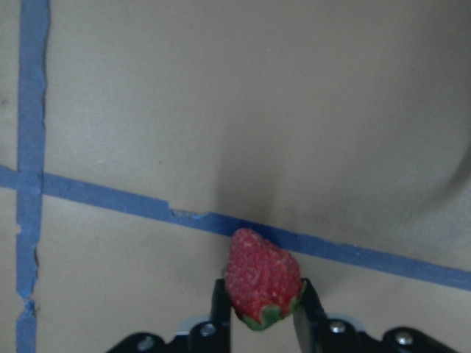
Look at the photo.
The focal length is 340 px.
Where along the depth axis is the red strawberry, counting from the camera?
4.9 inches
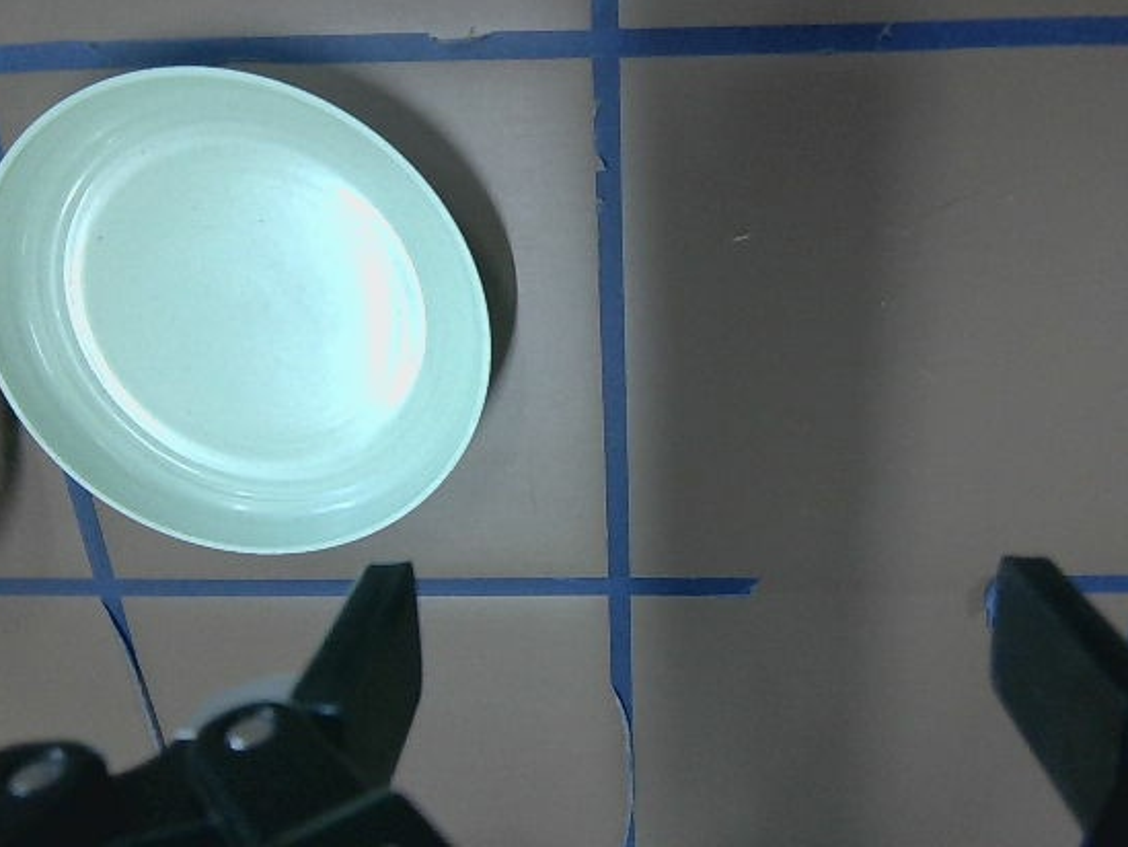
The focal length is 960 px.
Where along the depth axis is the plate, counting from the camera?
15.0 inches
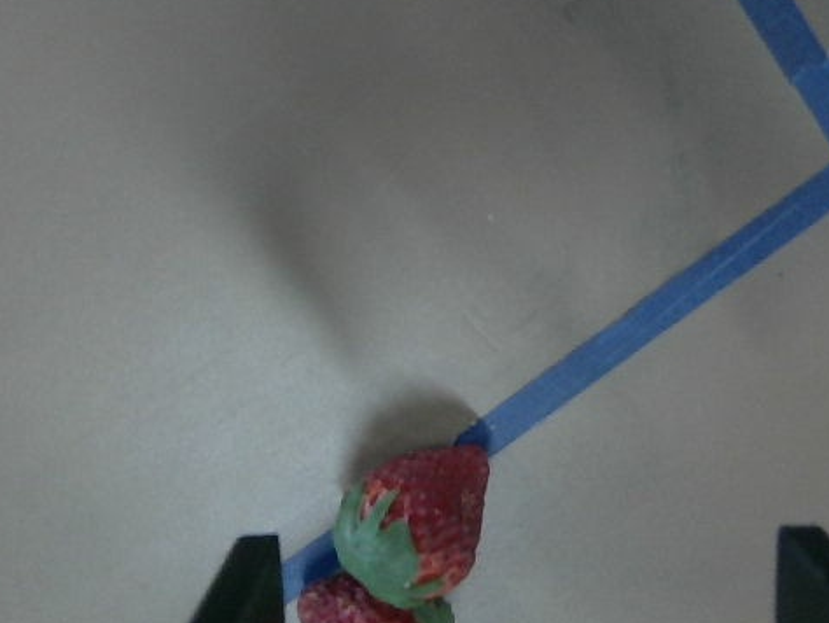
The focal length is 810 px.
Where along the depth axis is the red strawberry at 408,525, counting from the camera?
6.6 inches
